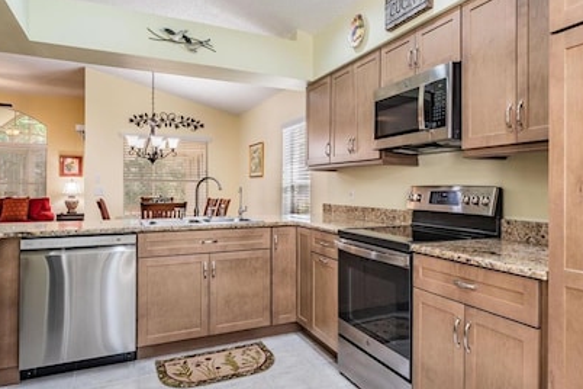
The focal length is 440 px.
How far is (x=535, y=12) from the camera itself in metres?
1.85

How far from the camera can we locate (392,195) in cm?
340

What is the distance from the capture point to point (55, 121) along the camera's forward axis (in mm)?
9792

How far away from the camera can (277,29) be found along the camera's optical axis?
4.18 metres

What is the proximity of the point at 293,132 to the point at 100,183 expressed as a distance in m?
3.78

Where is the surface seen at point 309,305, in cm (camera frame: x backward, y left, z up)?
(-356, -16, -89)

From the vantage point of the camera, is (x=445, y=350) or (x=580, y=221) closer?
(x=580, y=221)

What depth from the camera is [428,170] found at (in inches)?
118

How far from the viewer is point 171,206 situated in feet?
20.4

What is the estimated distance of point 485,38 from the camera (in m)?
2.13

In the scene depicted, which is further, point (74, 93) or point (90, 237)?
point (74, 93)

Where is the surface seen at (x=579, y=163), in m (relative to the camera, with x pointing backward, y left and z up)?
(-1.34, -0.96, 0.10)

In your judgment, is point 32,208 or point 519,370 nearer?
point 519,370

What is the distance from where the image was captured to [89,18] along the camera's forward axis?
3.48 metres

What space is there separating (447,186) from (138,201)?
6.81 metres

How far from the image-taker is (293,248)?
152 inches

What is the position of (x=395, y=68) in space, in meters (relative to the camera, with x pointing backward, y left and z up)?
(-2.90, -0.71, 0.85)

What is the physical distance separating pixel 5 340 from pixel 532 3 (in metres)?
3.65

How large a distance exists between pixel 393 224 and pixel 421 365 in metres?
1.40

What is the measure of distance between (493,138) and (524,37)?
492 mm

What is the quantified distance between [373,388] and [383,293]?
0.58 metres

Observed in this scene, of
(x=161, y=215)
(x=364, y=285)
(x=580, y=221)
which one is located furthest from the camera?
(x=161, y=215)

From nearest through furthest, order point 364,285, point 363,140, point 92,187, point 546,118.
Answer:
point 546,118 < point 364,285 < point 363,140 < point 92,187
